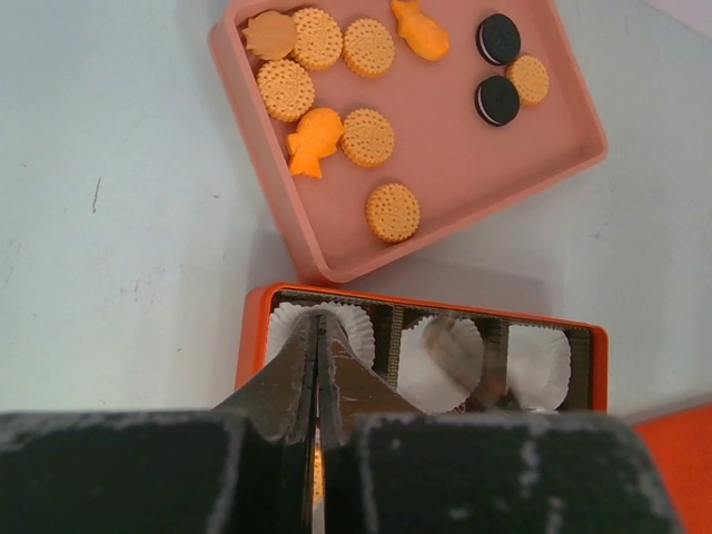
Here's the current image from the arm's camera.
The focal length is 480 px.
What depth would a depth sensor at the camera report for the spot at pixel x=570, y=477?

32 mm

Work out how far the spot at pixel x=674, y=310 is from the spot at pixel x=570, y=477.

654 mm

Give the 3D distance separating the spot at pixel x=571, y=58 and the spot at pixel x=436, y=85.

156 mm

Can you tell me whether the spot at pixel x=624, y=418 or the spot at pixel x=436, y=85 is closer to the camera?

The spot at pixel x=436, y=85

please estimate depth for the spot at pixel x=280, y=386

88 mm

What's the as-the-crow-flies distance from the spot at pixel x=624, y=418 to the spot at pixel x=280, y=386?

550 mm

Which has the lower depth value, the spot at pixel x=571, y=58 or the spot at pixel x=674, y=310?

The spot at pixel x=571, y=58

